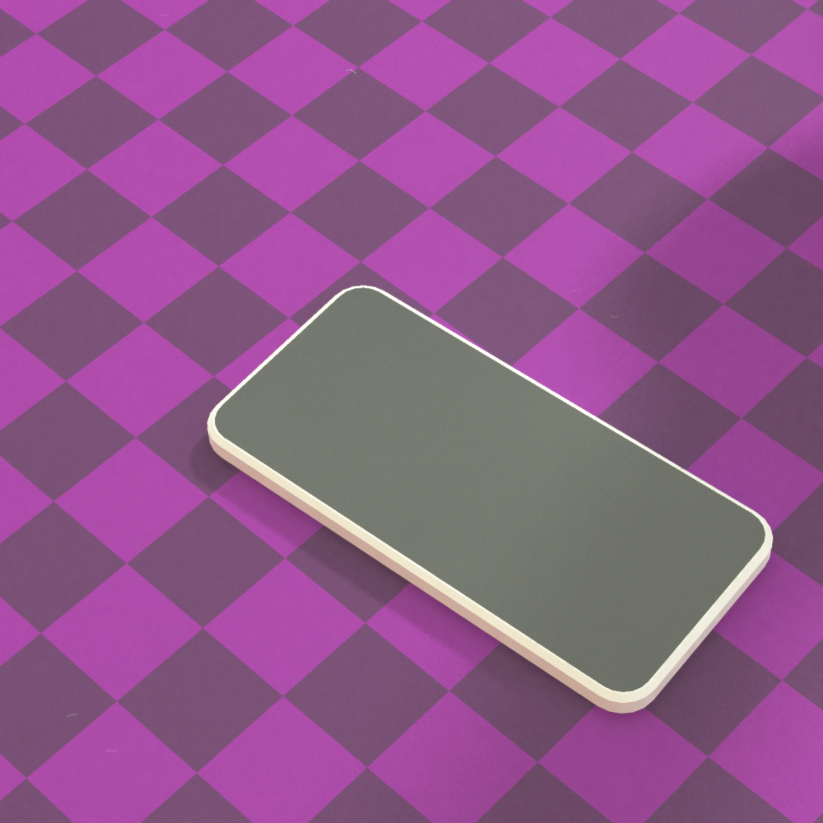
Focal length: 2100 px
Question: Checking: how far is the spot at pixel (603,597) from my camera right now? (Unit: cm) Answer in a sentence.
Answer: The range from the camera to the spot at pixel (603,597) is 52.3 centimetres.

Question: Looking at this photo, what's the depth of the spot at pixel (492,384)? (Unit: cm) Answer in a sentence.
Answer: The z-distance from the camera to the spot at pixel (492,384) is 56.5 centimetres.

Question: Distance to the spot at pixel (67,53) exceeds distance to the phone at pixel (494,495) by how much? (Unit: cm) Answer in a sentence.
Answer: The spot at pixel (67,53) is more remote from the camera than the phone at pixel (494,495) by 12.0 centimetres.

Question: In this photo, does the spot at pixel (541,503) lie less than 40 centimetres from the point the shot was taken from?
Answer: No.

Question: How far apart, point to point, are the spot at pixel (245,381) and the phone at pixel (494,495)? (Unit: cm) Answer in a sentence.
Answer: The real-world distance between the spot at pixel (245,381) and the phone at pixel (494,495) is approximately 7.7 centimetres.

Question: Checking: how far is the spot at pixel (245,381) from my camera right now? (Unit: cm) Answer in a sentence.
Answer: The distance between the camera and the spot at pixel (245,381) comes out to 56.8 centimetres.

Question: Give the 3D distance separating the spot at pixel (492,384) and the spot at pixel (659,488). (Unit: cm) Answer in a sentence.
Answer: The straight-line distance between the spot at pixel (492,384) and the spot at pixel (659,488) is 5.5 centimetres.

